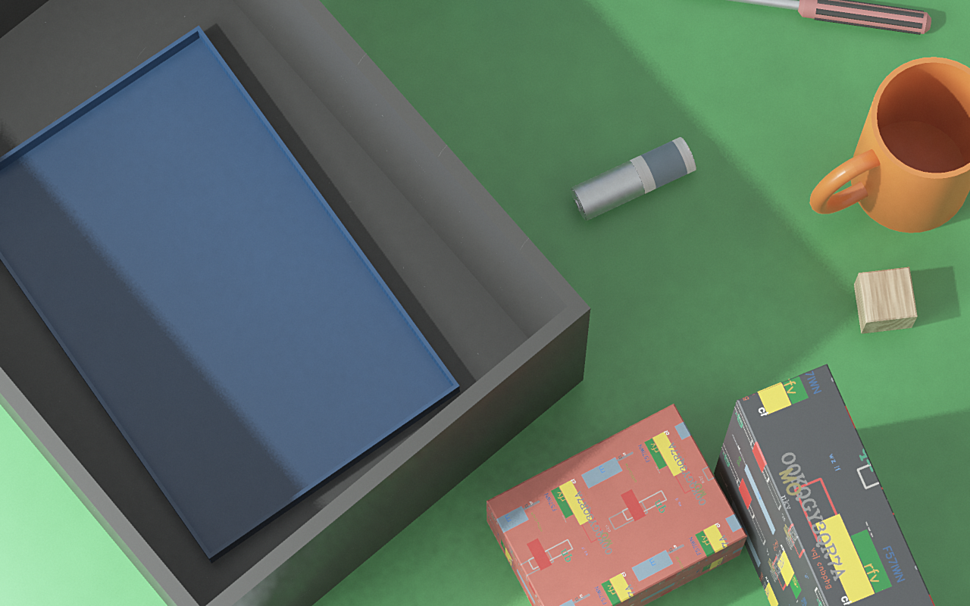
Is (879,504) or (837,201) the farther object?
(837,201)

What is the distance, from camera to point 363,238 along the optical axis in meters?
1.917

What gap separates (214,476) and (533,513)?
0.190 metres

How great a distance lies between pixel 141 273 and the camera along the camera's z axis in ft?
6.264

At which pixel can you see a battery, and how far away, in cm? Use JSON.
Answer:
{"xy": [633, 179], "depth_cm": 190.6}

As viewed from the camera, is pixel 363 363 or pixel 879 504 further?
pixel 363 363

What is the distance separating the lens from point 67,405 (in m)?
1.894

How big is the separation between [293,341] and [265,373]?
0.024 meters

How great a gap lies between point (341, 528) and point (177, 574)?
0.166 meters

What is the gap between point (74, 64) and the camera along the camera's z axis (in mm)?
1942

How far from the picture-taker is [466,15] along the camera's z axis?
195.1cm

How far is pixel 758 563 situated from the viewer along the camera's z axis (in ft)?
6.073

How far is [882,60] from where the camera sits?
194.3 centimetres

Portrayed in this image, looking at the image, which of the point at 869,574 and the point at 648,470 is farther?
the point at 648,470

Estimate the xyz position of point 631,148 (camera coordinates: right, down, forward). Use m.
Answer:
(0.084, -0.089, 1.932)

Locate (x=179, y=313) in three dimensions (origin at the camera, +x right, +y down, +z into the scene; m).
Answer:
(-0.173, 0.006, 1.904)

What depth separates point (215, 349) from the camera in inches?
74.74

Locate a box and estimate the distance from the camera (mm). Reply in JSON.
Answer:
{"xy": [618, 520], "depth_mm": 1815}

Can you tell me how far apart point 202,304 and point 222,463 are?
92 mm
